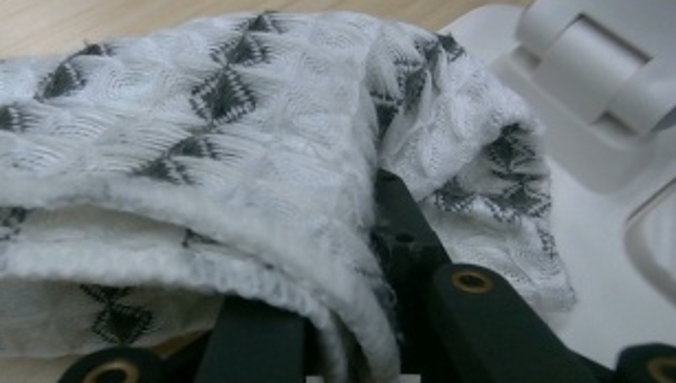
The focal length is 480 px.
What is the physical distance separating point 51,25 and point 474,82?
16.1 cm

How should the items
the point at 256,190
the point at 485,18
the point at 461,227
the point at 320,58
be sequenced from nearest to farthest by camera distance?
the point at 256,190
the point at 320,58
the point at 461,227
the point at 485,18

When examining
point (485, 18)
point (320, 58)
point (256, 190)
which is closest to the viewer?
point (256, 190)

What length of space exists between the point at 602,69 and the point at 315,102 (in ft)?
0.238

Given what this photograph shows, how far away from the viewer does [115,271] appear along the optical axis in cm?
5.3

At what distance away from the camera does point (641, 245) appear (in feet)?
0.382

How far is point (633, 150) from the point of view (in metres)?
0.119

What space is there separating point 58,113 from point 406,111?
61mm

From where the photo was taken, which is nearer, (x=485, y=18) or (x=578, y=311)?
(x=578, y=311)

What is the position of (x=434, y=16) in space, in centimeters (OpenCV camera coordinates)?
(3.6, -6.5, 17.9)

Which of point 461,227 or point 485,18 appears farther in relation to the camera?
point 485,18

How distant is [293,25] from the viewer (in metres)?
0.086

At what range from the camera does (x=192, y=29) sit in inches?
3.24

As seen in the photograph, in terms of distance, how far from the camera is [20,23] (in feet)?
0.562

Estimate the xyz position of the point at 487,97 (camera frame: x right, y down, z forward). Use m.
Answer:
(0.029, -0.018, 0.095)

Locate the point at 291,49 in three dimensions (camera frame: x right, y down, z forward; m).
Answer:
(-0.008, -0.025, 0.083)

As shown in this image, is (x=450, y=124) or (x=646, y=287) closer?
(x=450, y=124)

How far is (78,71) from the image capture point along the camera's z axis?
0.076 m

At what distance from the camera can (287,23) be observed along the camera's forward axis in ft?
0.285

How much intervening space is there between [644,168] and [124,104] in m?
0.123

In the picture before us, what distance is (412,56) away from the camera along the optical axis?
92 mm
